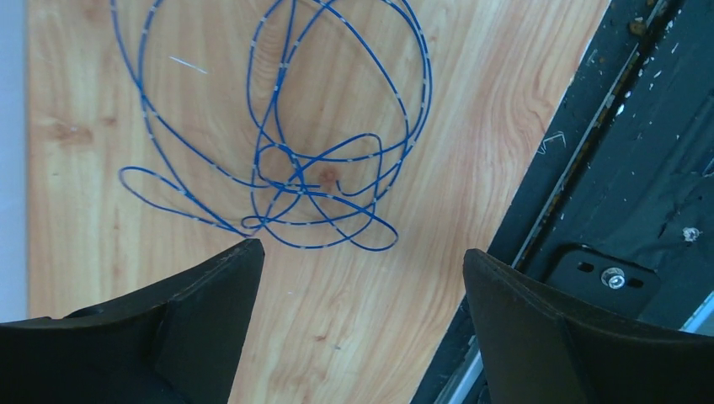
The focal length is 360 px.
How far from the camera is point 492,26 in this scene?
19.3 centimetres

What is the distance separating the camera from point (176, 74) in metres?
0.21

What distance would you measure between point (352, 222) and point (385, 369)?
13.2cm

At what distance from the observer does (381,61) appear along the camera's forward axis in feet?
0.67

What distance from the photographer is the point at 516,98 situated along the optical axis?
206mm

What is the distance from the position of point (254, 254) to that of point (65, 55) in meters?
0.19

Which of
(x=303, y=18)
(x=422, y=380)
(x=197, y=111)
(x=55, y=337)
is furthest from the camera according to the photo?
(x=422, y=380)

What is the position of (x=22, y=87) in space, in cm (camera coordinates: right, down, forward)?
(-20.9, -7.3, 22.0)

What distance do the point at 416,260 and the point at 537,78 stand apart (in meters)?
0.13

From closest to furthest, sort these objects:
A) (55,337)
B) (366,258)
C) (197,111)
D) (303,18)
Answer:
(55,337) < (303,18) < (197,111) < (366,258)

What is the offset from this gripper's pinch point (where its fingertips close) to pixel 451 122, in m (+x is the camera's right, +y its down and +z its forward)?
(0.053, -0.067, 0.064)

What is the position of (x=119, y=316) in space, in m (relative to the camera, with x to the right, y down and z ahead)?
(-0.047, 0.021, 0.069)

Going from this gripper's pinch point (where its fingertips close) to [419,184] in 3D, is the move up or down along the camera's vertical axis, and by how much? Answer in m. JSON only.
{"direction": "up", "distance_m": 0.032}

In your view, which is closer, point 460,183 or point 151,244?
point 460,183

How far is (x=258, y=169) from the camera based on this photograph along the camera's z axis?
23.3 cm

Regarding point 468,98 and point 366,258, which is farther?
point 366,258

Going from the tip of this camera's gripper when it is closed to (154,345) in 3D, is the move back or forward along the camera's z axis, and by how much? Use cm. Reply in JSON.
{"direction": "back", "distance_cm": 7.5}

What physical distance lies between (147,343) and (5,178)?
0.834 feet

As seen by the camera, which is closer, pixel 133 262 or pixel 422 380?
pixel 133 262

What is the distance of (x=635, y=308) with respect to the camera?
0.24 metres

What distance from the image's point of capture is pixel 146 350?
72mm

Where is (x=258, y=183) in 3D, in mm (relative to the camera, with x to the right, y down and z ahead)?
(-68, -14, 237)

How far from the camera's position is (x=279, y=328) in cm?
28.1

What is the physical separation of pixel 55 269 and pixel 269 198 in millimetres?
184

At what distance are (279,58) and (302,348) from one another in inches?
8.37

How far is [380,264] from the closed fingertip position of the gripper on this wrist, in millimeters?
107

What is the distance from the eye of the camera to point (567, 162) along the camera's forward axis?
0.23m
